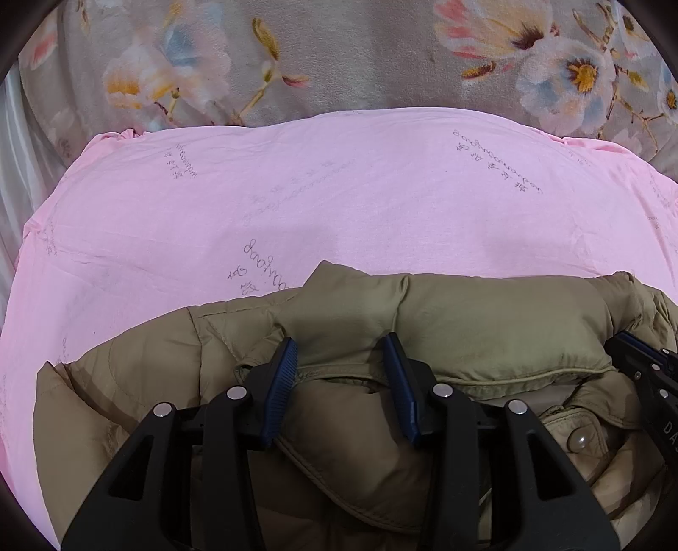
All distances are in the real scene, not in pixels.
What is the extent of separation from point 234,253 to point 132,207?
14.7cm

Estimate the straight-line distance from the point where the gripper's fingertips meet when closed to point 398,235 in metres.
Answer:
0.085

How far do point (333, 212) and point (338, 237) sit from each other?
26 mm

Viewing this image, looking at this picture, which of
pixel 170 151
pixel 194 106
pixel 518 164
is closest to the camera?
pixel 518 164

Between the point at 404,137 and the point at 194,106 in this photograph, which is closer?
the point at 404,137

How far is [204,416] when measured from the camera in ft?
0.200

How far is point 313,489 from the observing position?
0.083 m

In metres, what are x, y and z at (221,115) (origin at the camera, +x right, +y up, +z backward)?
(-0.180, 0.246, -0.319)

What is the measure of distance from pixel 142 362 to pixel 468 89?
44.2 cm

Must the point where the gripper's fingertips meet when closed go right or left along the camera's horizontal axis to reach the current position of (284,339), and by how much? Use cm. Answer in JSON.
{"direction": "left", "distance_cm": 2.3}

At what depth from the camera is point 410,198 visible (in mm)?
191

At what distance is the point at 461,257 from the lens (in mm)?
156

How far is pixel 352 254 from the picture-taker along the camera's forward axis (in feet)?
0.550

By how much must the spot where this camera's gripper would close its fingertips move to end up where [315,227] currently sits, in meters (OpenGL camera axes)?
(-0.016, 0.070, -0.056)

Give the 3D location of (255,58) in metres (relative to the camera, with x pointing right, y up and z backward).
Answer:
(-0.110, 0.286, -0.243)

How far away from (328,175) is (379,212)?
0.068m

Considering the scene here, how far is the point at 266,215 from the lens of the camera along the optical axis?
20.0 cm

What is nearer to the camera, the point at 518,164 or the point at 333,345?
the point at 333,345

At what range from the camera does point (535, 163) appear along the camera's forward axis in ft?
0.668

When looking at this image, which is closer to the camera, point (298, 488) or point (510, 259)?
point (298, 488)

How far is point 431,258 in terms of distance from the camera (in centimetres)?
15.8

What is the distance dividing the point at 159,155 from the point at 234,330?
27.9 centimetres

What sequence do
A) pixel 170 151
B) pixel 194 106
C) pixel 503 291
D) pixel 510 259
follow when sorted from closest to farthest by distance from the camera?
pixel 503 291, pixel 510 259, pixel 170 151, pixel 194 106

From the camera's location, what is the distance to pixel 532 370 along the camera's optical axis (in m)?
0.089

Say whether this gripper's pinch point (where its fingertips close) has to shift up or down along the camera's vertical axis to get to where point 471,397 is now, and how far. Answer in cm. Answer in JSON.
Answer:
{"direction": "down", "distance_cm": 1.9}

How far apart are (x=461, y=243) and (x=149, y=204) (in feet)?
0.918

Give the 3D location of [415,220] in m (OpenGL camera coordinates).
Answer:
(0.055, 0.039, -0.178)
